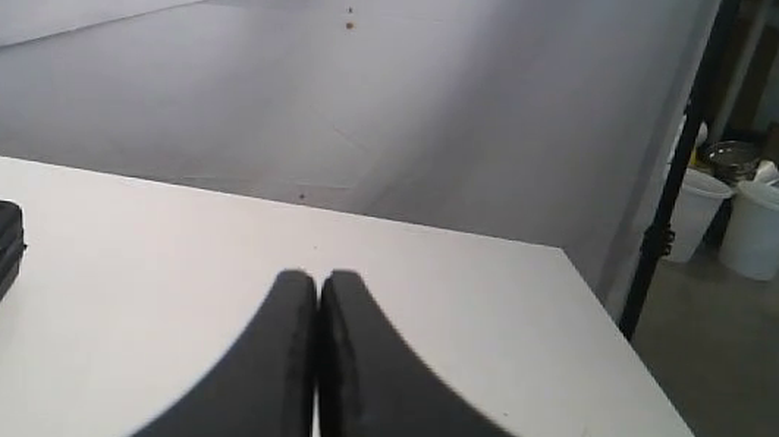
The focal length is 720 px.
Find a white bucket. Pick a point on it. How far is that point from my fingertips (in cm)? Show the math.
Where the fingertips would meet: pixel (318, 361), depth ~ 12.0 cm
White bucket: pixel (701, 194), depth ~ 253.3 cm
Ahead = object depth - fingertip depth = 253.3 - 12.0 = 241.3 cm
Right of the fingertips ~ 136.4 cm
Down from the fingertips ~ 9.0 cm
Straight-line distance = sqrt(ahead**2 + right**2 + down**2) = sqrt(241.3**2 + 136.4**2 + 9.0**2) = 277.3 cm
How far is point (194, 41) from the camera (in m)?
0.95
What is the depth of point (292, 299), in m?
0.10
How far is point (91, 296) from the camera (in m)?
0.51
